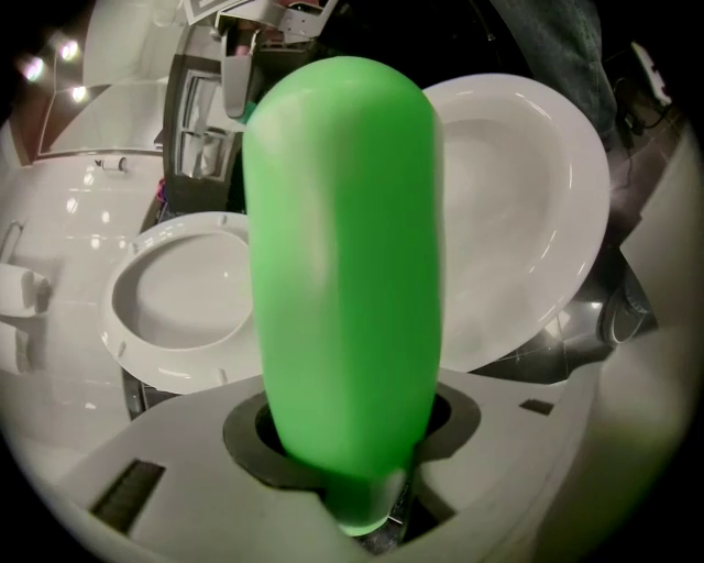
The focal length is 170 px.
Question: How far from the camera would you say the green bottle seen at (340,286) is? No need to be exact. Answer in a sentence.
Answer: Relative to the camera, the green bottle seen at (340,286) sits at a depth of 4 cm.

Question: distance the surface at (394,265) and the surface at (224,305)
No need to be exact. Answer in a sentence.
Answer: Measured in 3D, the distance from the surface at (394,265) to the surface at (224,305) is 36 cm.

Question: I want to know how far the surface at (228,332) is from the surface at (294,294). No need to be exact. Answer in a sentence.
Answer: Measured point to point, the surface at (228,332) and the surface at (294,294) are 31 cm apart.

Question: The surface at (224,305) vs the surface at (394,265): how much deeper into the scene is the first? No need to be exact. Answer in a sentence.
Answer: From the viewpoint, the surface at (224,305) is farther than the surface at (394,265) by approximately 24 cm.

